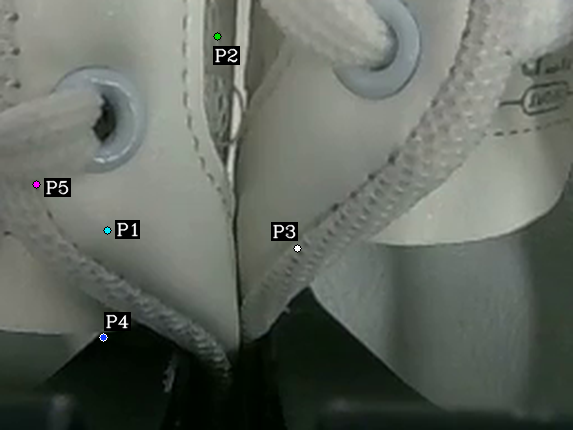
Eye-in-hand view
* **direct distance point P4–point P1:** 15 millimetres
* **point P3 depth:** 93 millimetres
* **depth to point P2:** 88 millimetres
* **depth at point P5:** 87 millimetres
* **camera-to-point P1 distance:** 90 millimetres
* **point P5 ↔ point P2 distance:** 24 millimetres
